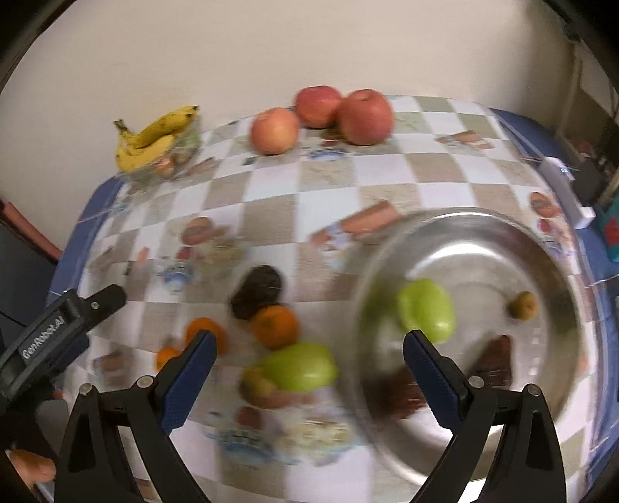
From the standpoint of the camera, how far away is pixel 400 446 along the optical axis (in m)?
0.122

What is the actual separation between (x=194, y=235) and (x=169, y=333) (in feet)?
0.409

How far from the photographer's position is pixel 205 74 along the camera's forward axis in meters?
0.303

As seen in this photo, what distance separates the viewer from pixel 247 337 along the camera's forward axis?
0.204 m

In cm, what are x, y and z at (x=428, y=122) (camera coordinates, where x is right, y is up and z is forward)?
(19.0, 22.7, 29.1)

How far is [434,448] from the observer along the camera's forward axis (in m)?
0.124

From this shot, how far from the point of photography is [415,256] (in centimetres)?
19.2

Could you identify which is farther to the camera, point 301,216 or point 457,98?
point 457,98

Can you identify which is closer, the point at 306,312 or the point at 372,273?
the point at 372,273

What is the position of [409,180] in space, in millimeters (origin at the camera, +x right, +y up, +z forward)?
(112, 95, 235)

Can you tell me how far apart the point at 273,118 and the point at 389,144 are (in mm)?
159

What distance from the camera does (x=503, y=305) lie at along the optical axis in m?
0.162

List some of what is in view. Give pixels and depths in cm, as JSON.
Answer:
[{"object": "apples", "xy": [366, 116], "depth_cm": 24.3}, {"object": "steel bowl", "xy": [457, 240], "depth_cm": 18.9}]

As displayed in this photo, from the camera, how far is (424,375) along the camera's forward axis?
3.30 inches

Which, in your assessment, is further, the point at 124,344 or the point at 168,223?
the point at 168,223

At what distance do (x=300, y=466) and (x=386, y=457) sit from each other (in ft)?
0.248

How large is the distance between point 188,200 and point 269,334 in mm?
249

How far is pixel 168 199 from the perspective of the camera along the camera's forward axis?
32.6 cm
